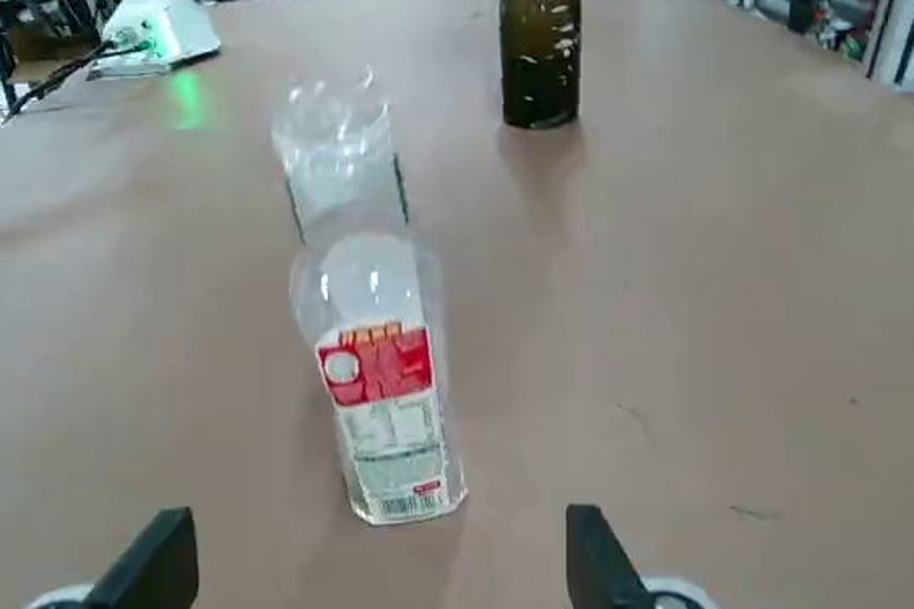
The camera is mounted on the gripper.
The along-axis distance from the fingertips to the red label seen at column 377, row 362 works out to 8.1 centimetres.
The side-to-side move that centers the gripper on the red label seen at column 377, row 362 is 0.8 centimetres to the left.
